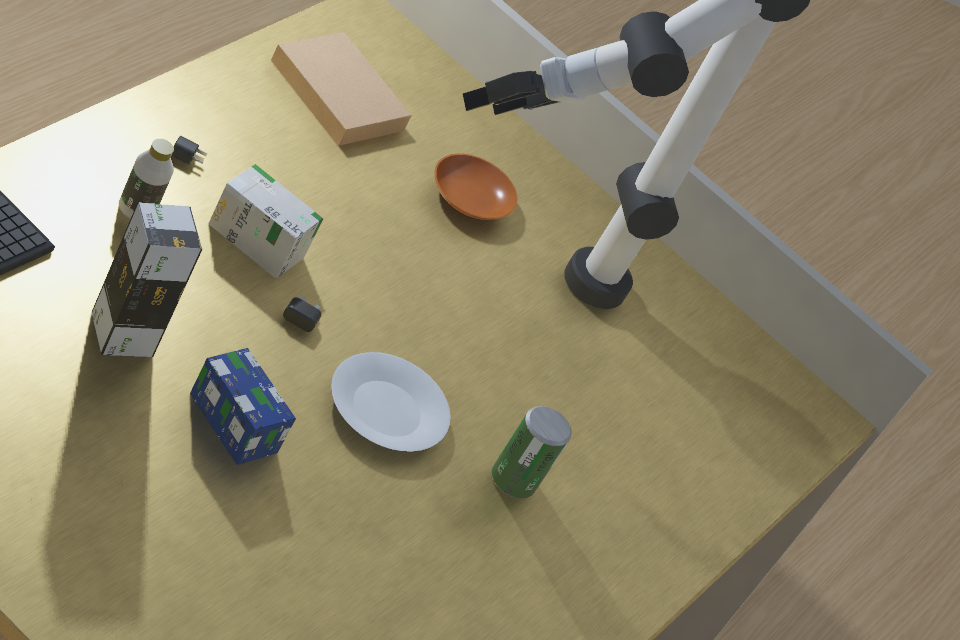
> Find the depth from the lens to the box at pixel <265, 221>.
10.1 feet
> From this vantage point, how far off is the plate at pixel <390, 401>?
10.0 feet
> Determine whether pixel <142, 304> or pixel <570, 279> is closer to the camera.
Pixel <142, 304>
